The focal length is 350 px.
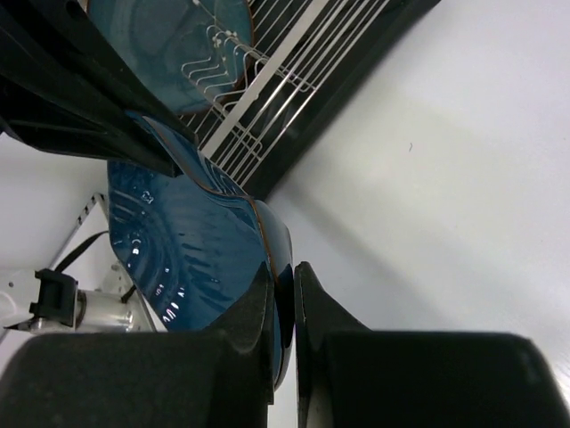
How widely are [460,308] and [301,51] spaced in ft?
1.157

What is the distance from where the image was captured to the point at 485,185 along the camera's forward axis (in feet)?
1.068

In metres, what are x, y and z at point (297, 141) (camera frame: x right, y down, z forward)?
(0.007, -0.093, 0.425)

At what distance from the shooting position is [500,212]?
12.27 inches

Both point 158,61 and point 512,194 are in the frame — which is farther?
point 158,61

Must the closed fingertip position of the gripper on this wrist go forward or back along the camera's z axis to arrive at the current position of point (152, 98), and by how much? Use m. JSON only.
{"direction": "forward", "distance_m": 0.027}

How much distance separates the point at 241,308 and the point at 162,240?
0.149 metres

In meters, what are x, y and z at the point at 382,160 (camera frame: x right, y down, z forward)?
(0.103, -0.065, 0.397)

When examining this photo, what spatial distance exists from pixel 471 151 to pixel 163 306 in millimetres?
310

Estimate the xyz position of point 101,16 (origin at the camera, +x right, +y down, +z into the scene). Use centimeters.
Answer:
(-23.2, -24.6, 42.2)

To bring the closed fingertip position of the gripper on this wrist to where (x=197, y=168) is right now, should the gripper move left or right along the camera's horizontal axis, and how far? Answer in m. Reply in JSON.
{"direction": "left", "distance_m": 0.045}

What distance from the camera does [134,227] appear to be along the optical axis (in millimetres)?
240

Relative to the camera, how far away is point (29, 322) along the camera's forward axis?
1.498 ft

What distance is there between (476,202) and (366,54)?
20.8 cm

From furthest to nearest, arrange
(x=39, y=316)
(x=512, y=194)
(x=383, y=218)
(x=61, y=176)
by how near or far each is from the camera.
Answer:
(x=61, y=176), (x=39, y=316), (x=383, y=218), (x=512, y=194)

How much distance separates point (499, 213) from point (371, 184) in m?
0.132

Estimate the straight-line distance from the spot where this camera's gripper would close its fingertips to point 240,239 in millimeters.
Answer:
47

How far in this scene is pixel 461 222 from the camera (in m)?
0.329

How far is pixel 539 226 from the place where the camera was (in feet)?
0.956

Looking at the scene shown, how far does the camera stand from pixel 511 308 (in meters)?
0.286

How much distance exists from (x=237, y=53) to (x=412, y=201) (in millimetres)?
341

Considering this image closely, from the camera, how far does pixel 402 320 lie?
33.3 centimetres

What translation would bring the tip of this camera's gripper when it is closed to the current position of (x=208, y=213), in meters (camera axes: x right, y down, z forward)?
(-0.044, -0.024, 0.051)

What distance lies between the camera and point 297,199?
453mm

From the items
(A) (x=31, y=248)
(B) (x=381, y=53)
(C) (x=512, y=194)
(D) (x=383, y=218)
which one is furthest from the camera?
(A) (x=31, y=248)

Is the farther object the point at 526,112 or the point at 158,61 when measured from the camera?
the point at 158,61

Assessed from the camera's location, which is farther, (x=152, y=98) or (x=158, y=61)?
(x=158, y=61)
